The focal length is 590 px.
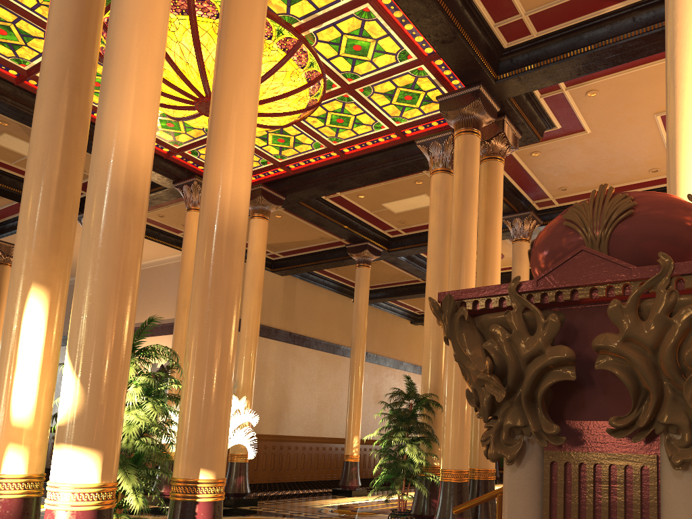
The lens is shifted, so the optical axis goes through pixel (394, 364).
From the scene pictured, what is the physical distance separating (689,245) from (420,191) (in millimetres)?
11326

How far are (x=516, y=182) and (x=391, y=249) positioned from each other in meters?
4.14

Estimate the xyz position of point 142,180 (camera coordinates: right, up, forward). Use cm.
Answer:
(-155, 113, 362)

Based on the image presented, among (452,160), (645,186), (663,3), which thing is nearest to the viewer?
(663,3)

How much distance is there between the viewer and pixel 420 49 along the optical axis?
7.47 m

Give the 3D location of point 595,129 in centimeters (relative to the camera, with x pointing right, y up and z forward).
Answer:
(313, 367, 919)

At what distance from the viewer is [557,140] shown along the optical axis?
9.51 m

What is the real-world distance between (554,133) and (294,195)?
16.2ft

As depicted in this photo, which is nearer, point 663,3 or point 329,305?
point 663,3

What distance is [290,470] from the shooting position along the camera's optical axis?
1709cm

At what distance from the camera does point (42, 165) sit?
3.98 meters

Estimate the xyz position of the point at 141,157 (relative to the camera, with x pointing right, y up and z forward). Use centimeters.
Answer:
(-156, 127, 361)

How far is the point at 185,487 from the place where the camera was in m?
3.93

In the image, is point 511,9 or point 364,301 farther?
point 364,301

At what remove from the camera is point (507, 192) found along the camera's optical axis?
37.1 ft

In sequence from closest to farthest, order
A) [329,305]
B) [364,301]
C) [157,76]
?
[157,76], [364,301], [329,305]

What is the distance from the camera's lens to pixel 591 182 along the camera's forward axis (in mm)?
11027

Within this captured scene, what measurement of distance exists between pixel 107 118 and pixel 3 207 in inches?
485

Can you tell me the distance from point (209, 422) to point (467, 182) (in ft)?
16.9

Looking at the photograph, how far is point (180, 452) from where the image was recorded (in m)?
4.00

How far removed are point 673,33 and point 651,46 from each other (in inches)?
198

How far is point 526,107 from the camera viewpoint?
8454 mm

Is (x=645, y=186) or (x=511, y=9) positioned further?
(x=645, y=186)
